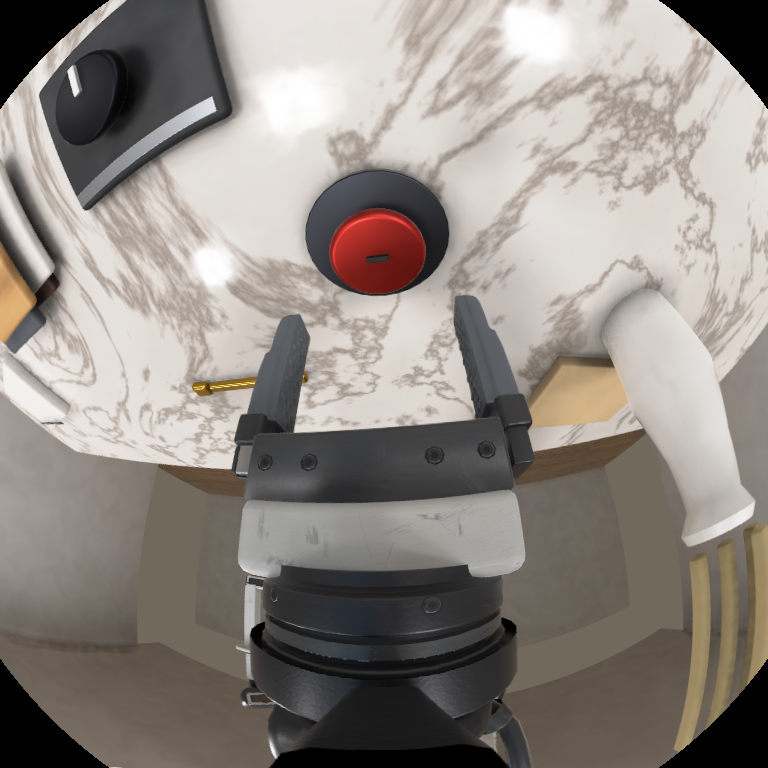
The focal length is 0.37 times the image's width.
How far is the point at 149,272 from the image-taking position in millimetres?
184

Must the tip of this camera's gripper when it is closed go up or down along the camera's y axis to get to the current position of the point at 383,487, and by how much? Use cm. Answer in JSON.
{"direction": "down", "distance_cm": 5.5}

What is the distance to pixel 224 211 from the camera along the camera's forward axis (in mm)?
156

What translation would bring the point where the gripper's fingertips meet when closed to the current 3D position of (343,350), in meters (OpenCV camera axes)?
(-0.038, -0.003, 0.158)

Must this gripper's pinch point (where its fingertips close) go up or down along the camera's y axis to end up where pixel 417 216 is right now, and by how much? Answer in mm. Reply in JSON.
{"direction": "up", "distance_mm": 78}

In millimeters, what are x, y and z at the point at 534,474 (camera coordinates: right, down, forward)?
(2476, 1489, 4072)

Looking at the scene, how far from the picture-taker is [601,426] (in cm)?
47.6

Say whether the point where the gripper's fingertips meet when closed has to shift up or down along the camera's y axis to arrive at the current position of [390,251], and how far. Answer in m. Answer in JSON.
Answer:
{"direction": "up", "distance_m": 0.049}

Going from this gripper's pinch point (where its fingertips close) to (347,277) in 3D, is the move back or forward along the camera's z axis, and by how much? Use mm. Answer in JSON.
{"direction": "forward", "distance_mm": 46}

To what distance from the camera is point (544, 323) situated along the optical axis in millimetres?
254

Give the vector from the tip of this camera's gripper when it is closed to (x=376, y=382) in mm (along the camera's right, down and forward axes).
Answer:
(-6, 29, 204)

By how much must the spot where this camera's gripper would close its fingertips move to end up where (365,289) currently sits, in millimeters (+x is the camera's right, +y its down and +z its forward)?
(-10, -32, 55)

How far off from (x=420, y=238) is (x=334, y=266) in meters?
0.056

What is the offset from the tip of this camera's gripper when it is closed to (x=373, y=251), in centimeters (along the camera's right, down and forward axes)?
(-0.4, -4.9, 3.1)

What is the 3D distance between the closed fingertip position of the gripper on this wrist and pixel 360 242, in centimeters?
6.0

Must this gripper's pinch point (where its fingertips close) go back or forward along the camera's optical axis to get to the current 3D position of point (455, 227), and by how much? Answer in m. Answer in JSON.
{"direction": "forward", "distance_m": 0.053}

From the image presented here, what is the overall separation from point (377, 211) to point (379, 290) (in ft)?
0.181

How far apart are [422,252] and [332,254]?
55 mm

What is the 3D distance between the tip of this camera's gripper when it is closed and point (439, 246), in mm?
95

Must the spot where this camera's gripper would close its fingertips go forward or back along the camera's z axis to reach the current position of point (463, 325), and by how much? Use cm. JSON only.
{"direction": "back", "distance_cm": 1.9}
